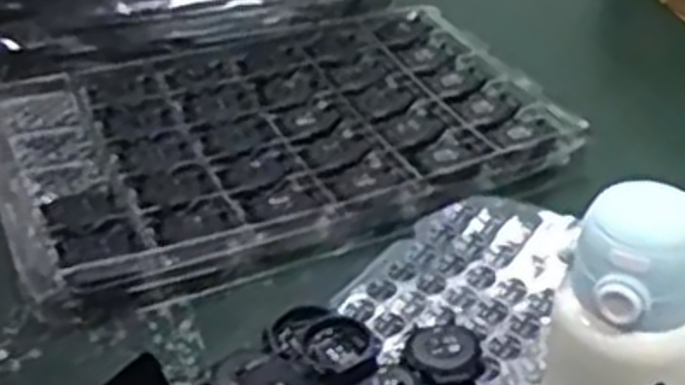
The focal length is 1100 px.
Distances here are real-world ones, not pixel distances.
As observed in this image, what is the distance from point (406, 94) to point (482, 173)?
0.149 metres

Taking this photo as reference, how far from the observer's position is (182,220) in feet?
2.697

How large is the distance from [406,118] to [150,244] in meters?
0.262

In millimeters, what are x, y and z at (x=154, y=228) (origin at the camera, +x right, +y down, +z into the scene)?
(-137, 27, 812)

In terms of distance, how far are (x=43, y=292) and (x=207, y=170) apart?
184mm

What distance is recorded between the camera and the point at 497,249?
30.88 inches

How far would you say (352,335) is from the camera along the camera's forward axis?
71.5 centimetres

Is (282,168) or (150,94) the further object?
(150,94)

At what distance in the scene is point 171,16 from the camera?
3.702 ft

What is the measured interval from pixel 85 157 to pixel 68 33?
0.742 ft

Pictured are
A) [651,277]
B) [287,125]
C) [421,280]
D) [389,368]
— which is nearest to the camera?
[651,277]

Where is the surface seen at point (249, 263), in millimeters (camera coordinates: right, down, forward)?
(-67, 51, 794)

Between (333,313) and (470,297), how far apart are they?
0.316ft

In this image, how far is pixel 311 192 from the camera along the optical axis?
0.849 metres

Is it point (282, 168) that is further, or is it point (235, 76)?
point (235, 76)

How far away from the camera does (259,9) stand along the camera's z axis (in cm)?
116.4

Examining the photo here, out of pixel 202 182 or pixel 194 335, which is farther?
pixel 202 182

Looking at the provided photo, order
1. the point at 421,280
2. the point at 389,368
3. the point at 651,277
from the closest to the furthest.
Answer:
the point at 651,277 → the point at 389,368 → the point at 421,280

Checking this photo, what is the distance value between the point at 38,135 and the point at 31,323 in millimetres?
235

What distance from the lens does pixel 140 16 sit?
1.110 m

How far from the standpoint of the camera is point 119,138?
93.8 centimetres

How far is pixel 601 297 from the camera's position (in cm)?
52.7

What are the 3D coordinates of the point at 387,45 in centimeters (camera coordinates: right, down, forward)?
(4.2, -13.7, 103.9)
